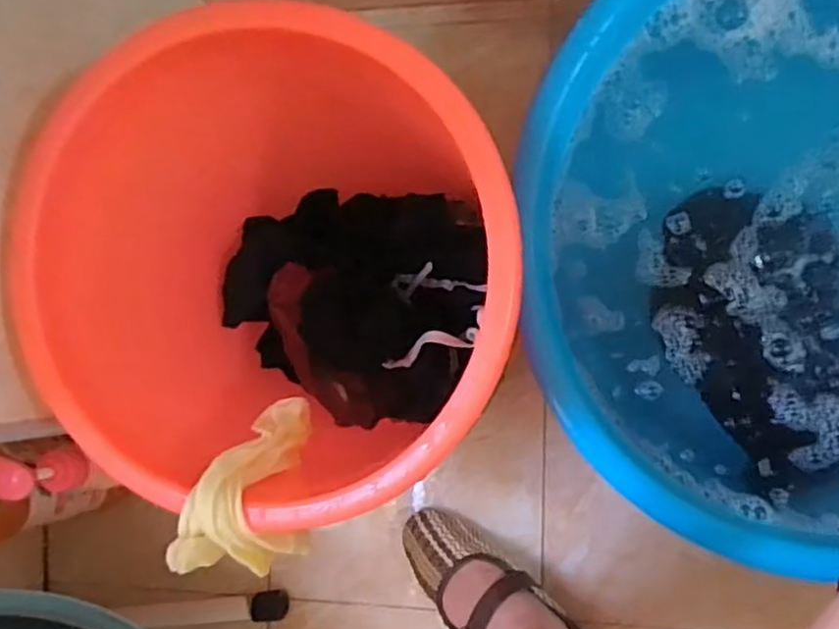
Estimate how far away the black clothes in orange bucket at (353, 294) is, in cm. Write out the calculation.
Edges: (221, 300), (485, 300)
Real span ≈ 24.0 cm
Span in pixels = 485 - 221 = 264 px
Focal length ≈ 690 px
Distance = focal length * real span / span in pixels = 690 * 24.0 / 264 = 62.7 cm
